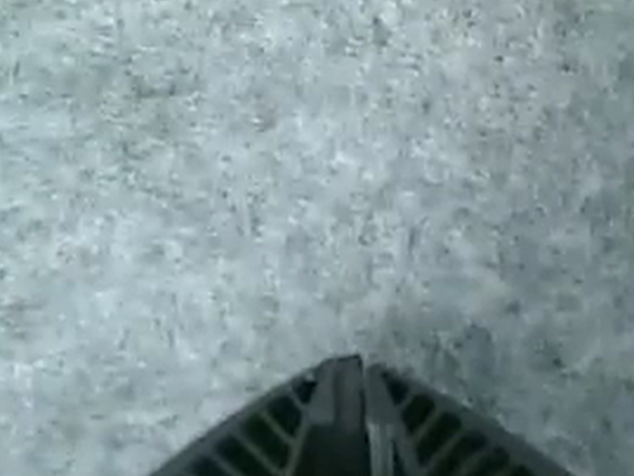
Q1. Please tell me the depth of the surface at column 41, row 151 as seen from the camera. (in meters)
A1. 0.159 meters

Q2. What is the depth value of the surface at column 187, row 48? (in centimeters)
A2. 16.4 centimeters

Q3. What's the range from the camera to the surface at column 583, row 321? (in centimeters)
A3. 15.6 centimeters

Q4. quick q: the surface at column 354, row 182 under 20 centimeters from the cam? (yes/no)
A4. yes

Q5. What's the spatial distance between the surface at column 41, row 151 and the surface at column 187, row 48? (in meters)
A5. 0.026 meters

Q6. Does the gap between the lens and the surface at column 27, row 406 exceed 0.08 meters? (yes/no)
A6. yes

